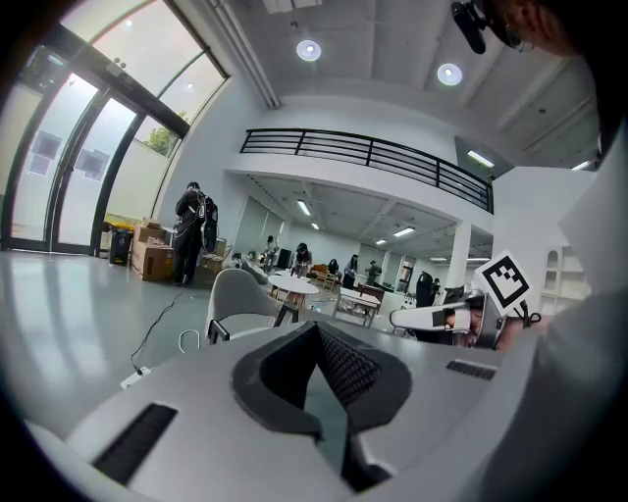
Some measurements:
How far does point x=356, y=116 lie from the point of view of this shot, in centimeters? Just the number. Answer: 267.4
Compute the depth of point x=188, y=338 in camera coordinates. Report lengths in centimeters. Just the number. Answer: 90.3
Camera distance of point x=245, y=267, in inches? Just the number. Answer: 159.8
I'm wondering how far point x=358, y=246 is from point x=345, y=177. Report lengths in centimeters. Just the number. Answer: 321.7
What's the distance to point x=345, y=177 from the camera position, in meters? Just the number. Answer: 2.453
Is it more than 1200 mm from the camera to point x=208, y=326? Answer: No.
